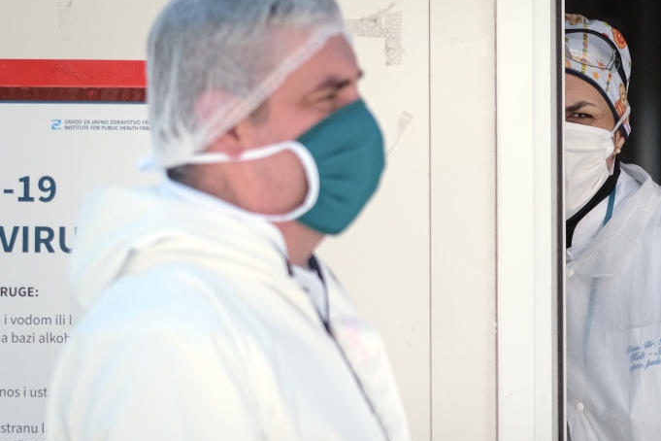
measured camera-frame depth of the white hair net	127 centimetres
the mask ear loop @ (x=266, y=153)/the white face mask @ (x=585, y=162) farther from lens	the white face mask
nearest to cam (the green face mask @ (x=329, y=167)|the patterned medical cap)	the green face mask
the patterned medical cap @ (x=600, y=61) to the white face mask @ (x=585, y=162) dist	15 centimetres
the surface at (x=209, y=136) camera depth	127 centimetres
